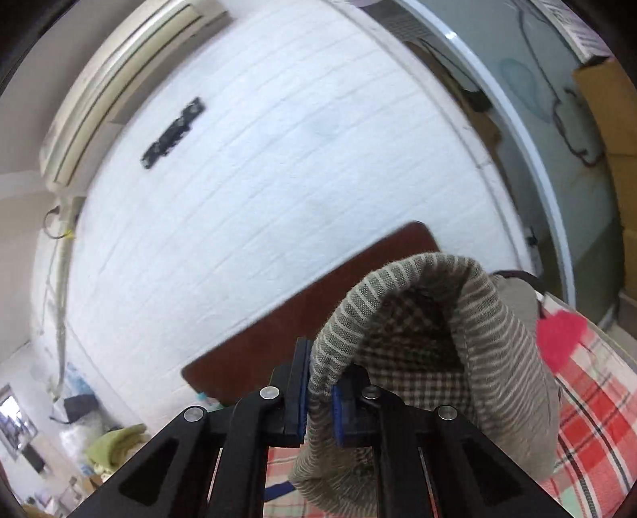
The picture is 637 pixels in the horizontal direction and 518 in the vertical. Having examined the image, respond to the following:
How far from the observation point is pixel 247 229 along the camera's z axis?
1.900ft

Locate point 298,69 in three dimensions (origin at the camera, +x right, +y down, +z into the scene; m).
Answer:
(-0.050, -0.472, 0.484)

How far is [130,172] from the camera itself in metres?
0.584

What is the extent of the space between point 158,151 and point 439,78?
780mm

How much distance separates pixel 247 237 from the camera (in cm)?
58.3

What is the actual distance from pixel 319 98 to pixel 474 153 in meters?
0.396

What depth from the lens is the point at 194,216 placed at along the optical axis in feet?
1.923

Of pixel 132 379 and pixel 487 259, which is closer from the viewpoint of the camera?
pixel 487 259

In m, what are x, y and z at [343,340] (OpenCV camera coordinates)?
(0.009, 0.028, 0.084)

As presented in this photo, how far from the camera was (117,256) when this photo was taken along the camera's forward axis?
63.7 centimetres

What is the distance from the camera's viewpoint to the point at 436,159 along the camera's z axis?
1.643 feet

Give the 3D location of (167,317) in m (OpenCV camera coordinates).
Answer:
(-0.469, 0.172, 0.652)

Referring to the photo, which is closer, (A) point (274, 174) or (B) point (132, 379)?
(A) point (274, 174)

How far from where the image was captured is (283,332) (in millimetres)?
599

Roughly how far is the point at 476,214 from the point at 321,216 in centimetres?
38.8

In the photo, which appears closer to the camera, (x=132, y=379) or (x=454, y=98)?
(x=454, y=98)

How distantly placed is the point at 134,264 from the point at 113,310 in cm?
25.7

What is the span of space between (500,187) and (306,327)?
2.049 feet

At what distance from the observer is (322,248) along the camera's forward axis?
0.573 meters

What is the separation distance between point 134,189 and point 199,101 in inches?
12.92

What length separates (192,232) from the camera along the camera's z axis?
23.43 inches
